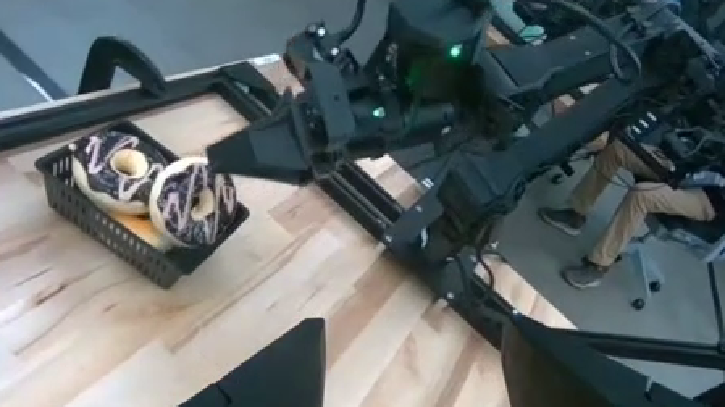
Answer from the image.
How far forward along the gripper's pointing direction does the doughnut at (117, 162) sit relative to the gripper's fingertips? Reply in plain English.
=> Projected onto the approach axis, the distance from the fingertips to the doughnut at (117, 162) comes to 36.0 cm.
How far forward along the gripper's pointing direction does the dark basket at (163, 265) sit relative to the gripper's fingertips? Reply in plain English.
=> Projected onto the approach axis, the distance from the fingertips to the dark basket comes to 32.9 cm.
To grab the doughnut at (117, 162), do I steer left or right? Reply in plain English.
=> To bring the tool in line with the doughnut at (117, 162), nudge it left.
The gripper needs to line up with the dark basket; what side-to-side move does that take? Reply in plain English.
=> Laterally, the dark basket lies away from the gripper tips by 19.6 cm left.
